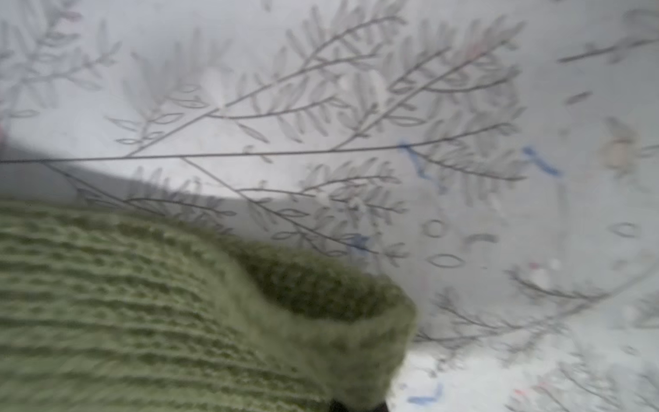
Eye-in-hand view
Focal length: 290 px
Q1. I need the actual distance from the surface at (214, 58) to the surface at (31, 180), not the on-screen one. I need it in mm.
A1. 69 millimeters

Q2. From where this photo was taken, how far away is the surface at (31, 180)? I need it in mm.
A2. 100 millimeters

Q3. From where this photo was taken, how far away is the surface at (214, 58)? I need it in mm.
A3. 84 millimeters

Q4. The surface at (455, 379) vs the surface at (368, 93): how much deeper into the scene is the first? I need it in mm.
A4. 21 millimeters

Q5. Give the depth of the surface at (278, 177) relative to the camera. I need it in mm.
A5. 91 millimeters

Q6. How far into the scene is the surface at (573, 134), counting from the camera? I need it in mm.
A6. 78 millimeters

Q7. Can you estimate how far the surface at (455, 379) is from the surface at (278, 177)? I need it in mm.
A7. 93 millimeters

Q8. Could you tell me how far apart the surface at (488, 113) and the surface at (368, 93) really are? I need it in mm.
A8. 34 millimeters

